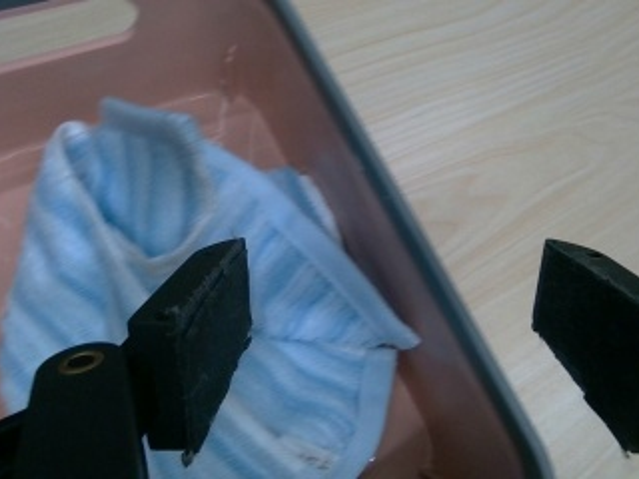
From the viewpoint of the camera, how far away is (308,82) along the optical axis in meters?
0.185

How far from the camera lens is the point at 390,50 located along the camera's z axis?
0.951 feet

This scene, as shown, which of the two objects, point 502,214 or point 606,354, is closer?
point 606,354

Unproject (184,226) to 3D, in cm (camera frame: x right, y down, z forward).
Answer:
(-5.7, -0.6, 19.1)

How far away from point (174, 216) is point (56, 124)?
0.097m

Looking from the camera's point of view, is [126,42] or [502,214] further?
[502,214]

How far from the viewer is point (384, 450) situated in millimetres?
216

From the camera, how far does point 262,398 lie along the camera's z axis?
178mm

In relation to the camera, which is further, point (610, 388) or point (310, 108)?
point (310, 108)

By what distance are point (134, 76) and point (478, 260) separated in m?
0.215

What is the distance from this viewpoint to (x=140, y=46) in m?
0.218

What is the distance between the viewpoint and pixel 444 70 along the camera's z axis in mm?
291

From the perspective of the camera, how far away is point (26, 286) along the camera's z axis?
195 mm

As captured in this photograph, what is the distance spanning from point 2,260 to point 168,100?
11.6 centimetres

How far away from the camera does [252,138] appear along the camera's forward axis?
256mm

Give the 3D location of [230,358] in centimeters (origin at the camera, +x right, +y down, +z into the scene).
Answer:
(-1.7, 2.4, 8.8)

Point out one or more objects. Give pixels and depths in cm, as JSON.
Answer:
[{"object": "bin", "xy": [402, 260], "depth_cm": 17.4}, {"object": "cloth", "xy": [282, 284], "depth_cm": 19.4}]

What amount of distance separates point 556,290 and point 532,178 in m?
0.213
